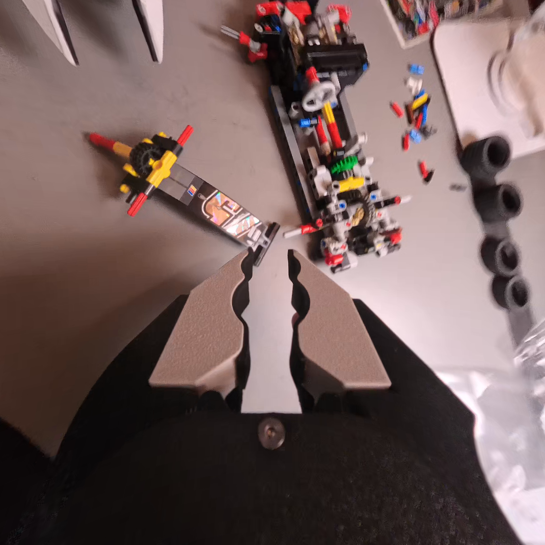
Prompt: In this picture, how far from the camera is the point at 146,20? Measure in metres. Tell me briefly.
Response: Estimated at 0.131 m.

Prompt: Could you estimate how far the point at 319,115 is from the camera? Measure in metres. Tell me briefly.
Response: Roughly 0.207 m.

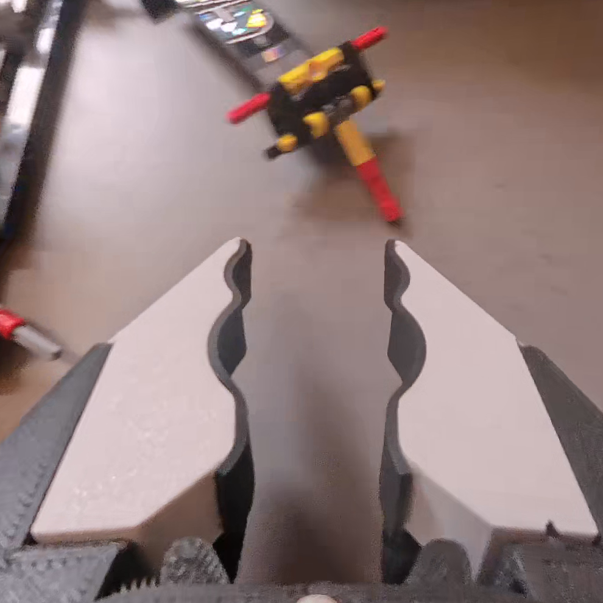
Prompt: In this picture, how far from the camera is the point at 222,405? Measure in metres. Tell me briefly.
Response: Estimated at 0.082 m.

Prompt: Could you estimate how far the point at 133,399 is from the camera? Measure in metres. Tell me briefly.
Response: Roughly 0.083 m.

